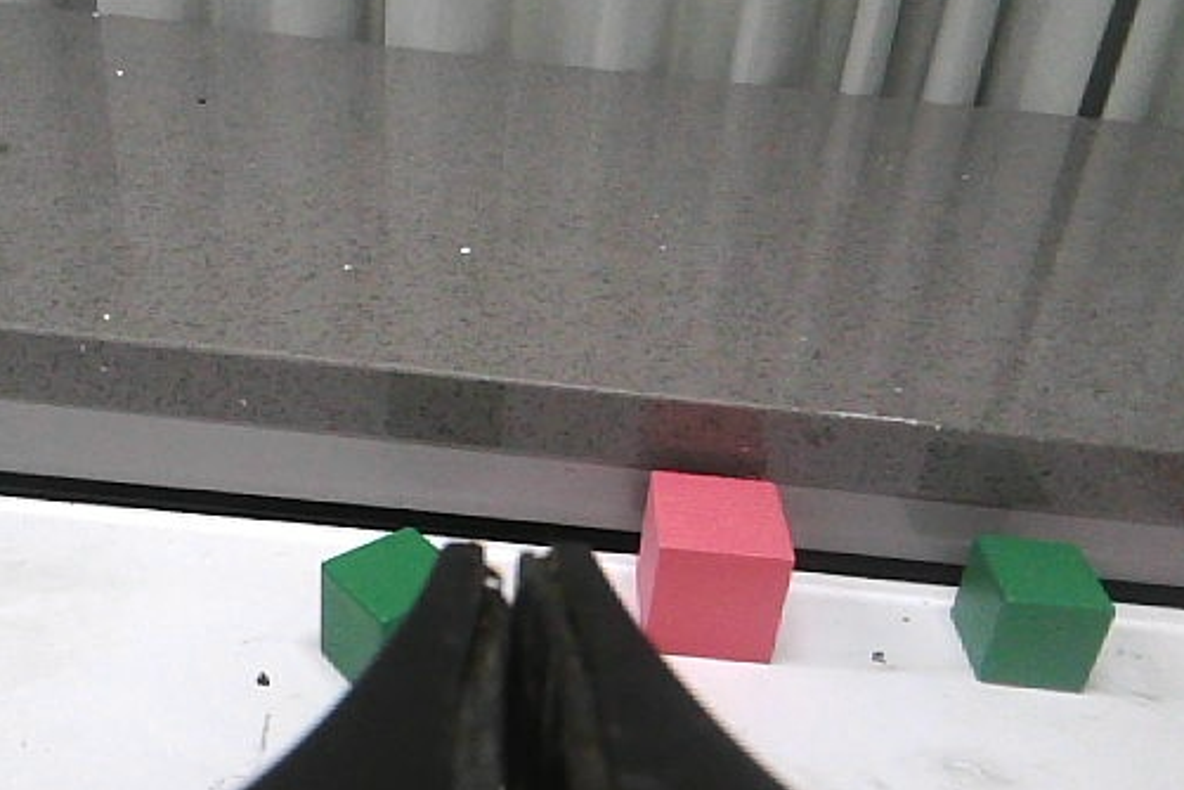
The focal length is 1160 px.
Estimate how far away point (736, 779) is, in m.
0.077
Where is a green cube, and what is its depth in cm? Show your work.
Pixel: (1033, 611)
Edge pixels: (956, 604), (1108, 622)
Span in pixels = sqrt((1108 - 956)^2 + (622 - 604)^2) = 153 px
Actual span: about 6.7 cm
Depth = focal length * actual span / span in pixels = 1160 * 6.7 / 153 = 50.8 cm
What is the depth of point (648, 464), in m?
0.567
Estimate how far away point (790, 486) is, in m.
0.567
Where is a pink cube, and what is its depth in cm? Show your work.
Pixel: (719, 557)
Edge pixels: (706, 657), (723, 478)
Span in pixels = sqrt((723 - 706)^2 + (657 - 478)^2) = 180 px
Actual span: about 8.2 cm
Depth = focal length * actual span / span in pixels = 1160 * 8.2 / 180 = 52.8 cm
